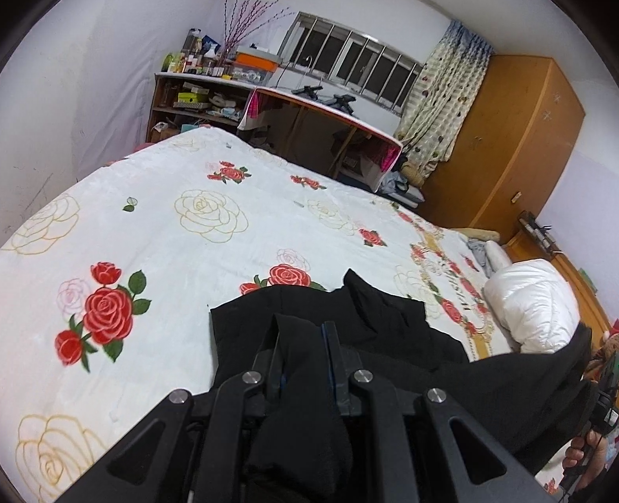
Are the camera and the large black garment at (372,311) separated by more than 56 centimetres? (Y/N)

N

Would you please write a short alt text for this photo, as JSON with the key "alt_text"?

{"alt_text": "A black garment lies on a bed with a white, rose-patterned cover, with a gripper in the foreground and a wooden wardrobe, patterned curtain and cluttered shelves behind."}

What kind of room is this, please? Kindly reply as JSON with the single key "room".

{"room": "bedroom"}

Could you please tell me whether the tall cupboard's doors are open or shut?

They are shut.

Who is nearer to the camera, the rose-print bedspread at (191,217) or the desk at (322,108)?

rose-print bedspread

